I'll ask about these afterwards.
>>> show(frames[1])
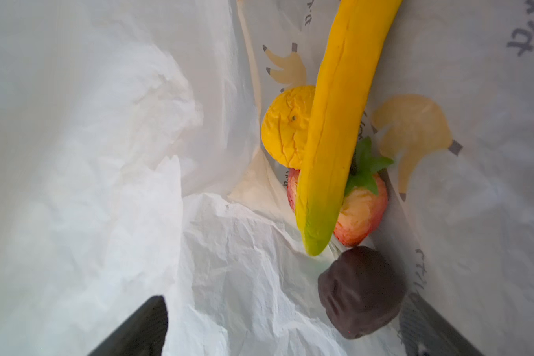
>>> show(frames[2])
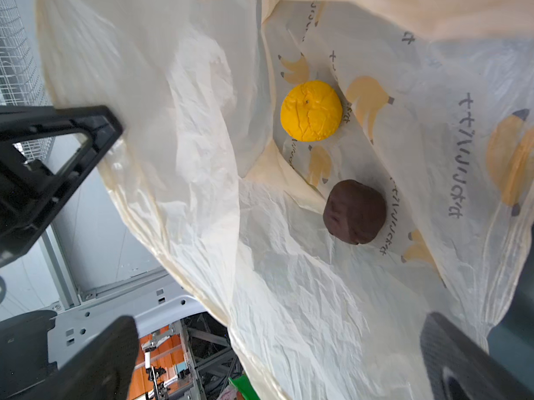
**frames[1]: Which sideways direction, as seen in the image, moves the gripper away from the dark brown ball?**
Left

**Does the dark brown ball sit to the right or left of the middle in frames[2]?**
Right

